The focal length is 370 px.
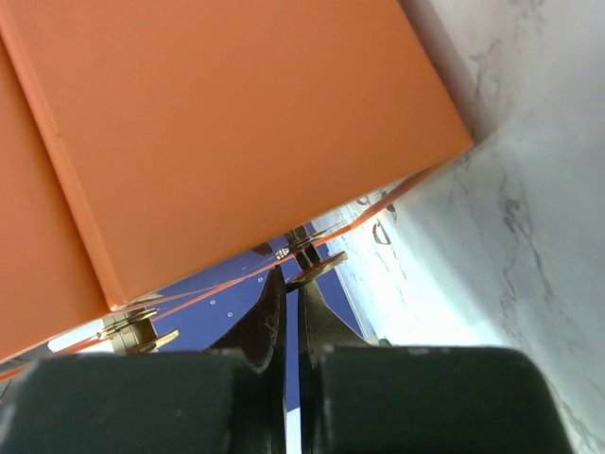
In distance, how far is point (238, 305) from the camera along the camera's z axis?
0.591m

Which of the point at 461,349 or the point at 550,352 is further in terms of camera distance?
the point at 550,352

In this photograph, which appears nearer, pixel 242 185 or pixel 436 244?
pixel 242 185

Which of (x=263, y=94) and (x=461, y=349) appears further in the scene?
(x=263, y=94)

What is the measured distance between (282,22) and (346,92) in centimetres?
1.9

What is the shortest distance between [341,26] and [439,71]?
2.2 centimetres

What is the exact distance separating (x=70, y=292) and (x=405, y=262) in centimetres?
13.9

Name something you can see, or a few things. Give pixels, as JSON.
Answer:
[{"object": "gold drawer knob", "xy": [319, 269]}]

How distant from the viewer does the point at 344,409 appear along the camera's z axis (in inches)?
1.20

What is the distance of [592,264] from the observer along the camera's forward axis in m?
0.059

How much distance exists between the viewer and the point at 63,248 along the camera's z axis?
67 millimetres

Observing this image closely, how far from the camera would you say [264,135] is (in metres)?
0.070

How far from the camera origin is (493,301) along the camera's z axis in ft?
0.323

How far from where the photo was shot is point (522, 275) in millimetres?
80

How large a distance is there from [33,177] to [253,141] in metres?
0.041

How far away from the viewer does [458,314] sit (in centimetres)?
13.2

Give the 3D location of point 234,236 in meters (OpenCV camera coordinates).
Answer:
(-0.012, 0.002, 0.069)

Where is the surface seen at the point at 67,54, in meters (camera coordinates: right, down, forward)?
(-0.042, -0.032, 0.067)
